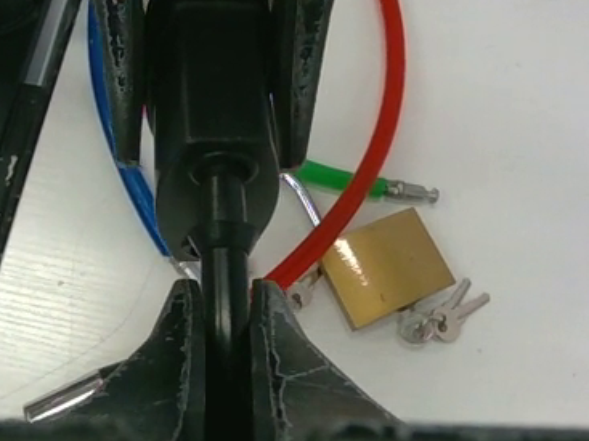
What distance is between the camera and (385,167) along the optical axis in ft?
1.411

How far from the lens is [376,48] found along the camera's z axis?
0.461 metres

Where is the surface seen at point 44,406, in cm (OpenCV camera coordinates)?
(-12.1, 9.0, 32.7)

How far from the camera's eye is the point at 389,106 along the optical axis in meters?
0.427

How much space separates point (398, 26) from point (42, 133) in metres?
0.235

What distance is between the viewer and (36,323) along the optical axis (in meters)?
0.350

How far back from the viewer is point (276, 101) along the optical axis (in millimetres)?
145

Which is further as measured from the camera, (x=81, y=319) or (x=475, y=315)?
(x=475, y=315)

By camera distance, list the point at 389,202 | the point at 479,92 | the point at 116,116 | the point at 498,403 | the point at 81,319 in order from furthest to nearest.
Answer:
the point at 479,92
the point at 389,202
the point at 498,403
the point at 81,319
the point at 116,116

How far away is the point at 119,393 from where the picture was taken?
8.5 centimetres

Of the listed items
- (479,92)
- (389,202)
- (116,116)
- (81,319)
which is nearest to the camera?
(116,116)

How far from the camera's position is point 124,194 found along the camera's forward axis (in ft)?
1.267

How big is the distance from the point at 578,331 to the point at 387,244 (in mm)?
127

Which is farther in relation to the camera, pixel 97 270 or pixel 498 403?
pixel 498 403

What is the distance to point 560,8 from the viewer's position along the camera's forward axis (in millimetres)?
510

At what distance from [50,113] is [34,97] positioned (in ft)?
0.045

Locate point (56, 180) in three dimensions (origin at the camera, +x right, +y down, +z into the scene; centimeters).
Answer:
(-13.4, -2.3, 38.1)

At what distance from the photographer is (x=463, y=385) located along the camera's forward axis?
39.1 cm

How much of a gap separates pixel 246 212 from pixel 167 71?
0.104 ft

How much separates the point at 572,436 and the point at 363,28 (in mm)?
452

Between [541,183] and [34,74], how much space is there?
1.051 feet

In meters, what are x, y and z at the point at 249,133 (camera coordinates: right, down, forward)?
(-0.008, -0.016, 0.127)

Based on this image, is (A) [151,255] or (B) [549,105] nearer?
(A) [151,255]
